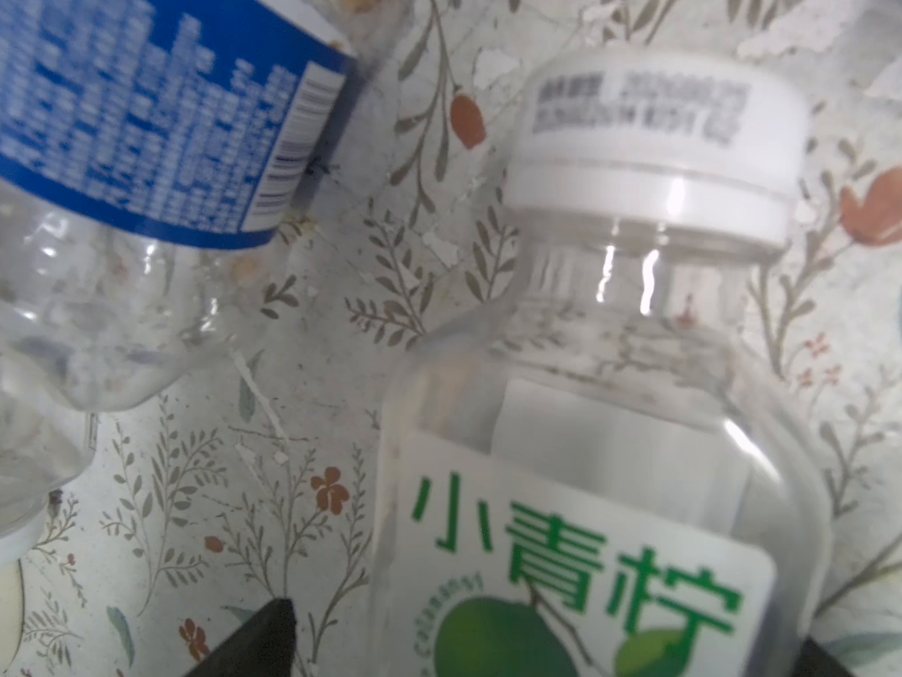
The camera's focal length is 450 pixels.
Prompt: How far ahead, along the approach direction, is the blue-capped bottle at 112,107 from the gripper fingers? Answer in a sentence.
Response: I'd say 1.2 cm.

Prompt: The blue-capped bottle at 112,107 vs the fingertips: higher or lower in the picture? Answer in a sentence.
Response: The blue-capped bottle at 112,107 is higher in the picture.

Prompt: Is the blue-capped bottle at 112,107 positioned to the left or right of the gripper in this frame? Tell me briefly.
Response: Should be left.

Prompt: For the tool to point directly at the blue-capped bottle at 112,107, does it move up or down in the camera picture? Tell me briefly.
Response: Up in the wrist-cam view.

